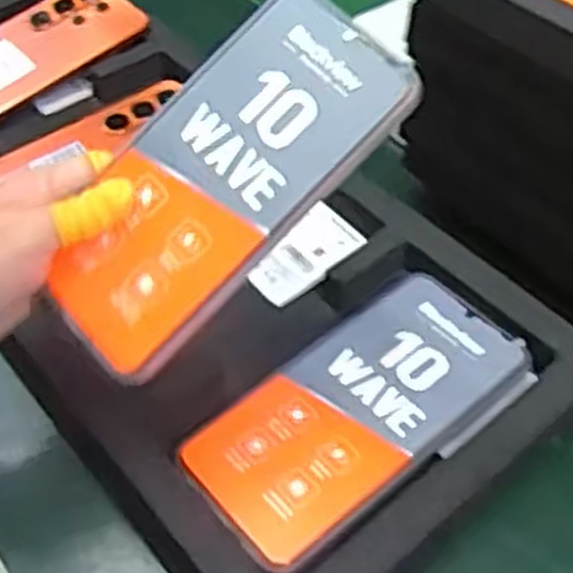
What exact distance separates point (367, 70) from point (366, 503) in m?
0.19

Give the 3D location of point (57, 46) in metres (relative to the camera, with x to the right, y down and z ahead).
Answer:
(-0.159, -0.166, 0.618)

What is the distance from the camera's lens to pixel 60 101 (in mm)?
611

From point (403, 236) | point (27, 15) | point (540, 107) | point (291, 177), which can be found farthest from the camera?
point (27, 15)

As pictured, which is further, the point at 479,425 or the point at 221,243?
the point at 479,425

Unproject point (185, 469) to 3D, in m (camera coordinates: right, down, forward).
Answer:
(-0.046, 0.083, 0.429)

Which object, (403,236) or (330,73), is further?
(403,236)

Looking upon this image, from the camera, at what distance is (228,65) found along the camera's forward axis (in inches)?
15.25

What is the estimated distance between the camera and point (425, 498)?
418 mm

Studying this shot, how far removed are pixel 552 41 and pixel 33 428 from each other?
31.7 centimetres

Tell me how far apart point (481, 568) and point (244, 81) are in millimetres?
238

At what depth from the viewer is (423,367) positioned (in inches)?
18.49

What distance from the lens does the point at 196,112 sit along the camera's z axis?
1.275 ft

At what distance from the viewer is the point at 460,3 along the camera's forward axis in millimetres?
429

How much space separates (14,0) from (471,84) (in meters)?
0.36

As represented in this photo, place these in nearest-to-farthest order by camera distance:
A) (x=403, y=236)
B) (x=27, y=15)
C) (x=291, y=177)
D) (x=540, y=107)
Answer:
(x=291, y=177)
(x=540, y=107)
(x=403, y=236)
(x=27, y=15)

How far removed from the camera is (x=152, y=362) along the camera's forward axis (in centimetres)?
37.4

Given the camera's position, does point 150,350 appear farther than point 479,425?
No

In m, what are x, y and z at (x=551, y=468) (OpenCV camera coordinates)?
(0.126, 0.086, 0.460)

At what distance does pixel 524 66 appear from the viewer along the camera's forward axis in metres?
0.42

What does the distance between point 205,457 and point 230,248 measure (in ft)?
0.37

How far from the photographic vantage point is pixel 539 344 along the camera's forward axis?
475 millimetres

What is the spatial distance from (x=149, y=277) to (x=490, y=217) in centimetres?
23.7
